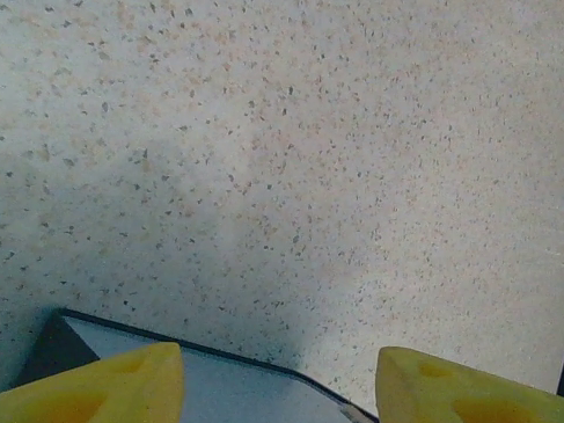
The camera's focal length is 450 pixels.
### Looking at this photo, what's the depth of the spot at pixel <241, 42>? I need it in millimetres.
212 mm.

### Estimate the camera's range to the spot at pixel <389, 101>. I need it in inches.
11.6 in.

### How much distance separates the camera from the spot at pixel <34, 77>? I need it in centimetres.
15.7 cm.

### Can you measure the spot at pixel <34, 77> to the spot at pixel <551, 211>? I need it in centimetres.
57.1 cm.

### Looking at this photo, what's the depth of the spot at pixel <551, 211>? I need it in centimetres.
54.7 cm.

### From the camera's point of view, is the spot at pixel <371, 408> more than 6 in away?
Yes.

